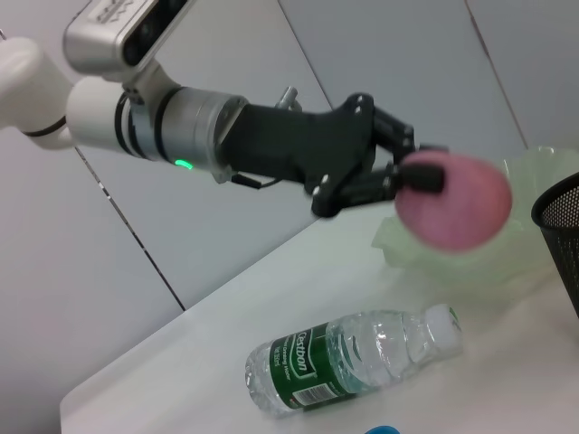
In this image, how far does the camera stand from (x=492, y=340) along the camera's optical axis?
1.399ft

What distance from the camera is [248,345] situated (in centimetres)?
64.4

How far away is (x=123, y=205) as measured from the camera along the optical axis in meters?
0.863

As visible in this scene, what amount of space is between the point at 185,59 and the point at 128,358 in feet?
1.535

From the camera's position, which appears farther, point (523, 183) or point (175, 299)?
point (175, 299)

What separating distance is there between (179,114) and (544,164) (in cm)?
37.9

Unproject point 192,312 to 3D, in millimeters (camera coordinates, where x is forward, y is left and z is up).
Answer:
(858, 162, -147)

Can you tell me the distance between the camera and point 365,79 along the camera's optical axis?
0.844 meters

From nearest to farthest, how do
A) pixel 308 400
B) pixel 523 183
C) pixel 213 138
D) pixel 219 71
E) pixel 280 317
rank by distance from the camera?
pixel 213 138
pixel 308 400
pixel 523 183
pixel 280 317
pixel 219 71

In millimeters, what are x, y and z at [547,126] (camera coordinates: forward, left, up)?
(608, -277, 102)

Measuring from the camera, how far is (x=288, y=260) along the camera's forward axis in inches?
33.70

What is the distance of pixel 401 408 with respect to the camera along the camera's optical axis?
1.339 ft

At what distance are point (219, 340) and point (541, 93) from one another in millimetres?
475

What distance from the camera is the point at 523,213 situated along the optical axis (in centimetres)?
57.9

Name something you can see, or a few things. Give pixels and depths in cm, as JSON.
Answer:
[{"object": "plate", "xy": [534, 185], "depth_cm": 57.4}]

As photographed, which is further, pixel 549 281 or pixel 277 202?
pixel 277 202

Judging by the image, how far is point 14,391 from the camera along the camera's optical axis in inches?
32.18

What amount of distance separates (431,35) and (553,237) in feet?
1.406
